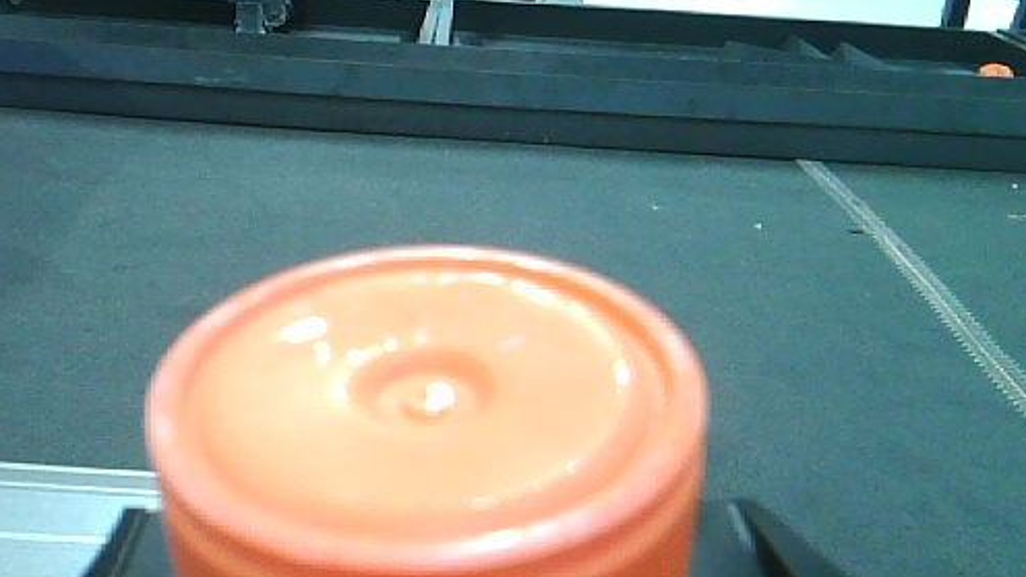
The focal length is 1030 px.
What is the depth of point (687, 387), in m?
0.083
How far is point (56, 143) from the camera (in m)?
1.060
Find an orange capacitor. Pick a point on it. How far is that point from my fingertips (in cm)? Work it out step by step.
Where the fingertips would meet: at (428, 550), depth ≈ 12.0 cm
Orange capacitor: at (429, 456), depth ≈ 7.7 cm
Ahead = object depth - fingertip depth = 7.7 - 12.0 = -4.3 cm
Right of the fingertips ≈ 0.0 cm
Down from the fingertips ≈ -1.8 cm
Distance = sqrt(ahead^2 + right^2 + down^2) = sqrt((-4.3)^2 + 0.0^2 + (-1.8)^2) = 4.7 cm
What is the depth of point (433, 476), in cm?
7.6
